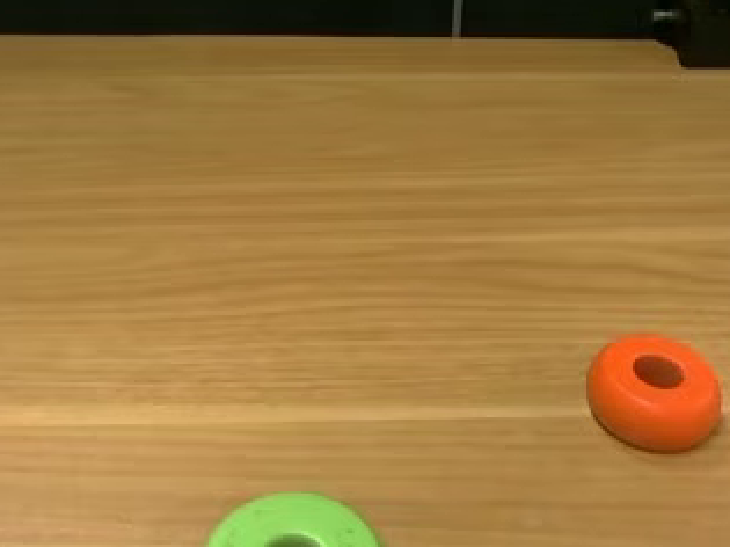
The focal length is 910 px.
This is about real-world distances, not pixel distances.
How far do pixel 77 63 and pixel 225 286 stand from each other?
0.825ft

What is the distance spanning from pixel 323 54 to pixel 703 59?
9.57 inches

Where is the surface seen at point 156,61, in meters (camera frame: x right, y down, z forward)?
(-0.131, -0.133, 0.554)

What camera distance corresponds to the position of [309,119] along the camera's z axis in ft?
1.636

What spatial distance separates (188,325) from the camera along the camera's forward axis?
349 millimetres

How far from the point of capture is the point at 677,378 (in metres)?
0.313

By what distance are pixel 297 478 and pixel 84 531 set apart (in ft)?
0.216

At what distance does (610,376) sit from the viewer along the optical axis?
30.9 cm

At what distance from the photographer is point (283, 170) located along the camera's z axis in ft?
1.479

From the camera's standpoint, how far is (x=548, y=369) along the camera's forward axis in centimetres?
33.9

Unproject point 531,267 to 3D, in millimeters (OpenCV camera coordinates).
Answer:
(71, -3, 392)

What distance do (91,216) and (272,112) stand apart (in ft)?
0.442

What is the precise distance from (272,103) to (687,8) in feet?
0.921

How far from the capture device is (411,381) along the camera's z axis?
33.1 cm

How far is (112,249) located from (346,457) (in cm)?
15.3

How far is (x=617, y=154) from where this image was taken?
0.480 metres

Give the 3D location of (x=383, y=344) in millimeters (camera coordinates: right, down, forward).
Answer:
(7, 26, 347)

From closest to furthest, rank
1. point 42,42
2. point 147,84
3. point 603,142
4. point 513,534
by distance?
1. point 513,534
2. point 603,142
3. point 147,84
4. point 42,42

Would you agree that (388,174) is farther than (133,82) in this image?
No

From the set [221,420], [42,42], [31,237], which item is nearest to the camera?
[221,420]

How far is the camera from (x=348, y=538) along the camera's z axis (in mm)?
248

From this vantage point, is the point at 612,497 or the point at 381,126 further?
the point at 381,126

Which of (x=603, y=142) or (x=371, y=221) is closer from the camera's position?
(x=371, y=221)
